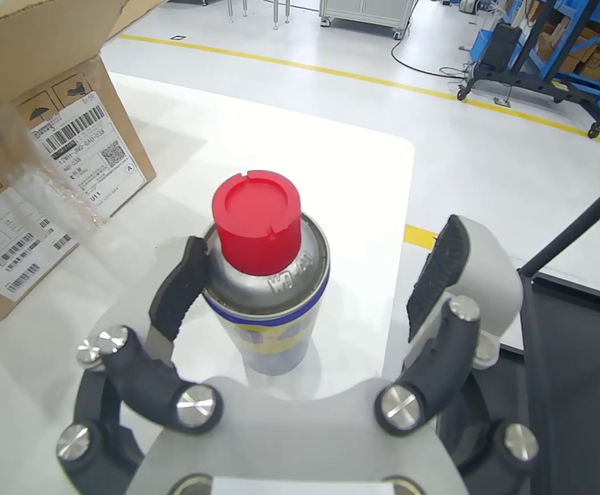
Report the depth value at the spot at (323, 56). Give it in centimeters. 220.1
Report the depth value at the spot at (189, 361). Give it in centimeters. 24.8
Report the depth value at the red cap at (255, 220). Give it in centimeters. 9.6
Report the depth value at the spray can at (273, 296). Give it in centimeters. 11.4
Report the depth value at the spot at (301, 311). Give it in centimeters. 12.3
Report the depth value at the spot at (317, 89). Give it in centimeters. 185.7
